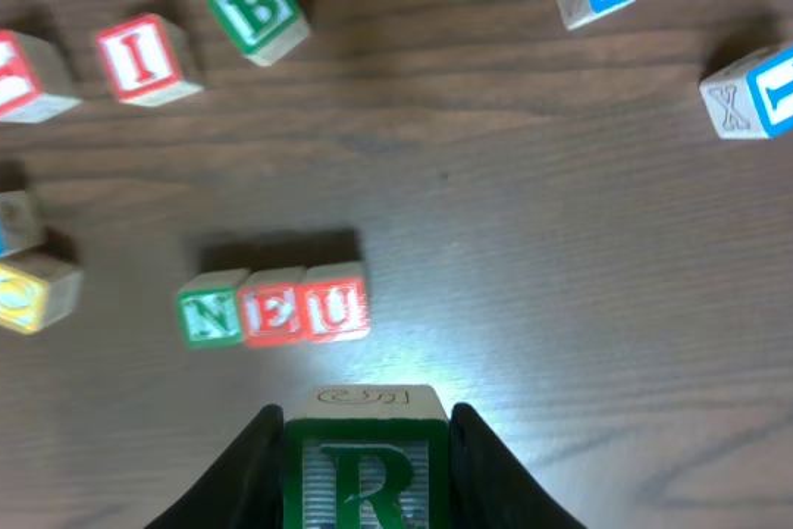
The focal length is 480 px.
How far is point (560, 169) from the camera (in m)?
0.238
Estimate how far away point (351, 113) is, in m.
0.236
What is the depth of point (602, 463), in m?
0.278
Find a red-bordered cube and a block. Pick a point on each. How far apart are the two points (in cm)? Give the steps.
Red-bordered cube: pixel (146, 60), depth ≈ 20.5 cm
Block: pixel (9, 66), depth ≈ 20.8 cm
Difference in the image plane ≈ 6.2 cm
Depth difference = 20.8 − 20.5 = 0.3 cm
Distance = √(difference in the image plane² + depth difference²) = √(6.2² + 0.3²) = 6.2 cm
